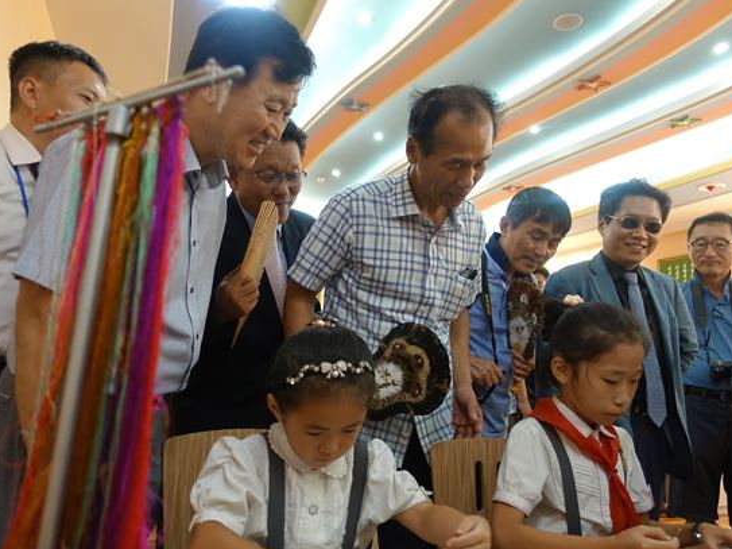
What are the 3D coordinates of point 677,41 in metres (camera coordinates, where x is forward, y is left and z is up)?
(4.58, -2.39, 1.79)

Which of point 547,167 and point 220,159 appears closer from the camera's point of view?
point 220,159

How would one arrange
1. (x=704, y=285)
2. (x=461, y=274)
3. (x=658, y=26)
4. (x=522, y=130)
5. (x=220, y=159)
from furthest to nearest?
(x=522, y=130) → (x=658, y=26) → (x=704, y=285) → (x=461, y=274) → (x=220, y=159)

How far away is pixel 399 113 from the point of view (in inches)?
260

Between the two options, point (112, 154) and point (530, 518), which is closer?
point (112, 154)

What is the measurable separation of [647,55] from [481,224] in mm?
4124

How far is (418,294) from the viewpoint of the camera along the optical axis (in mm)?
1416

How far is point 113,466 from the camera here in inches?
16.8

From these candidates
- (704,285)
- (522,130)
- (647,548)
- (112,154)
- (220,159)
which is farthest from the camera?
(522,130)

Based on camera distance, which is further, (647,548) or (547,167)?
(547,167)

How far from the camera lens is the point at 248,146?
3.31 ft

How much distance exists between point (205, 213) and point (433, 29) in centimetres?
392

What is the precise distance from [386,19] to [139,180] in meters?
4.89

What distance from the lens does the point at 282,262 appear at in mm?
1725

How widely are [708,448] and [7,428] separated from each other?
103 inches

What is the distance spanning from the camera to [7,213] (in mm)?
1342

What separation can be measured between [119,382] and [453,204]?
1.12 meters

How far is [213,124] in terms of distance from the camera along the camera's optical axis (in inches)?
39.0

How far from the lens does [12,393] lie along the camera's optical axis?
3.38 feet

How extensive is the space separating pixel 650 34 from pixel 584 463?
13.9 feet

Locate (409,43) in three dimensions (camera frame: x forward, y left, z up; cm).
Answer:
(481, -35, 186)

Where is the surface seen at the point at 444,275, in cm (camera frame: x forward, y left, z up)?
(147, -19, 0)

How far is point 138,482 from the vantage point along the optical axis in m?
0.43
